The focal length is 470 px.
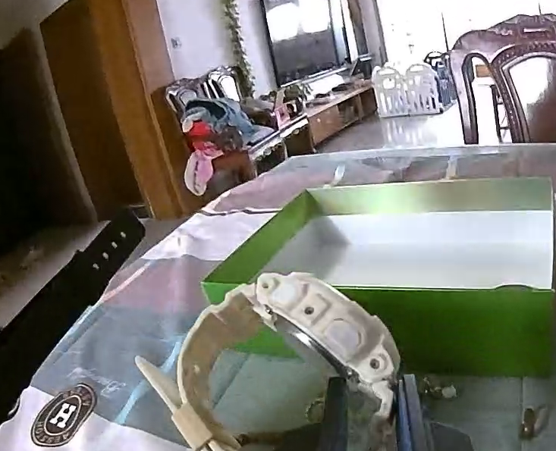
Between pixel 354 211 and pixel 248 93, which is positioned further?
pixel 248 93

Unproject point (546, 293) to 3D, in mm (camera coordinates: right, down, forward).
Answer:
(158, 39, 242)

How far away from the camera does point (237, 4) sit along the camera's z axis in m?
4.034

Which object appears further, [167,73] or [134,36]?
[167,73]

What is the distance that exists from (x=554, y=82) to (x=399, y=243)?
73.9 centimetres

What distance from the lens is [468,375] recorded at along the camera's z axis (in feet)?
0.976

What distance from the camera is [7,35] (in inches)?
153.83

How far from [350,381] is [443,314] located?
0.195 meters

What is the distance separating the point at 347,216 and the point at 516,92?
0.725 meters

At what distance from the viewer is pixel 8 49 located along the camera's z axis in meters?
3.985

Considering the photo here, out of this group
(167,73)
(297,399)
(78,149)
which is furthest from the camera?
(78,149)

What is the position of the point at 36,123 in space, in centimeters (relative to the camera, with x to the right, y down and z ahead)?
(-247.2, -105.6, 418.5)

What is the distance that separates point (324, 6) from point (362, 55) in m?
0.988

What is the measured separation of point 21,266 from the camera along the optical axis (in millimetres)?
3797

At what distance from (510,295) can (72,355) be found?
1.519 feet

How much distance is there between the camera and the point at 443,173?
2.272 feet

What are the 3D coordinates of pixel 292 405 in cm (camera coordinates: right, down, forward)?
(0.8, 13.2, 32.8)

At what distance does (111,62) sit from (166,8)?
2.112 feet

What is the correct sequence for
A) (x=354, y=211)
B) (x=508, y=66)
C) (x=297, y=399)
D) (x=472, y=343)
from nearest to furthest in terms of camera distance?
1. (x=472, y=343)
2. (x=297, y=399)
3. (x=354, y=211)
4. (x=508, y=66)

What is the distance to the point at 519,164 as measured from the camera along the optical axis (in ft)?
2.125

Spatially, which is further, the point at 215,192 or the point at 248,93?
the point at 248,93

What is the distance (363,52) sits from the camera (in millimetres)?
5906

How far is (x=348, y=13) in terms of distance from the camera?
5627mm
